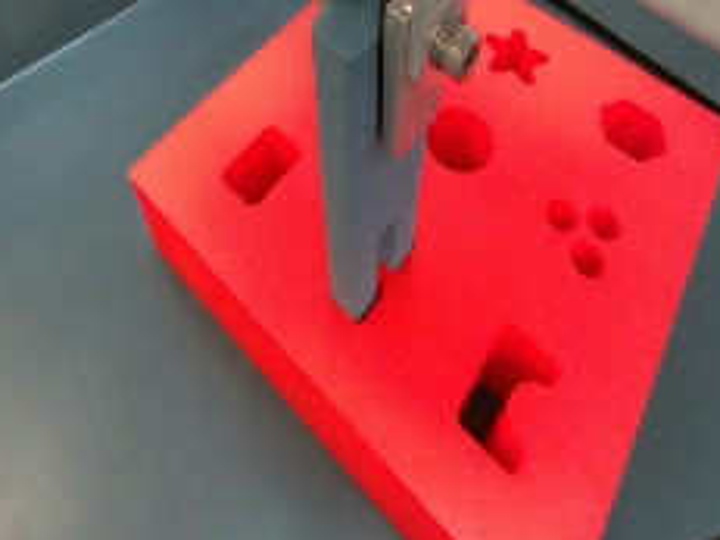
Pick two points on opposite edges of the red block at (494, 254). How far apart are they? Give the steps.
Physical size ≈ 24.4 cm
Opposite edges: (307, 423), (675, 91)
Apparent size = √((675 − 307)² + (423 − 91)²) = 496 px
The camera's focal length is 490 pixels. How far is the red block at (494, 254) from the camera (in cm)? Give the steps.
Distance from the camera = focal length × physical size / apparent size = 490 × 24.4 / 496 = 24.1 cm
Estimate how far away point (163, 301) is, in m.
0.261
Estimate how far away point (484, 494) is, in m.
0.173
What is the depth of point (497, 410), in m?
0.233
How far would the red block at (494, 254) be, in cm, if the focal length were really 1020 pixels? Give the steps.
Distance from the camera = focal length × physical size / apparent size = 1020 × 24.4 / 496 = 50.2 cm
